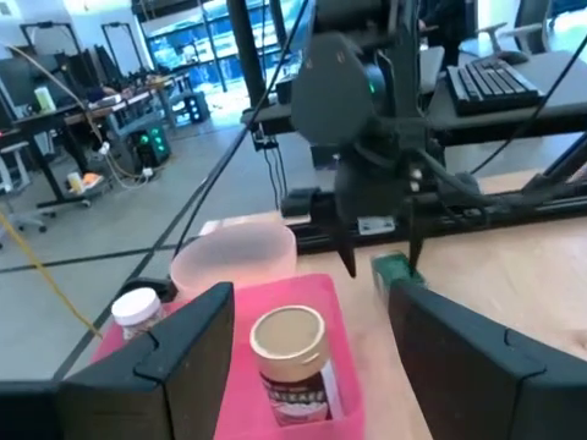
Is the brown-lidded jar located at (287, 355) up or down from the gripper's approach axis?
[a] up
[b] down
b
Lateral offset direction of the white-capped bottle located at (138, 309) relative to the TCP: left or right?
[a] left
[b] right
a
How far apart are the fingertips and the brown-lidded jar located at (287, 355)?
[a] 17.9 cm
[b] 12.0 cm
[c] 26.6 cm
a
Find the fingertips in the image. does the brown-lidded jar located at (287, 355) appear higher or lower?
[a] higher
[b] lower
b
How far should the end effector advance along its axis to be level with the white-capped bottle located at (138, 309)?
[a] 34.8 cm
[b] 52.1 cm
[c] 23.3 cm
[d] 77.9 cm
c
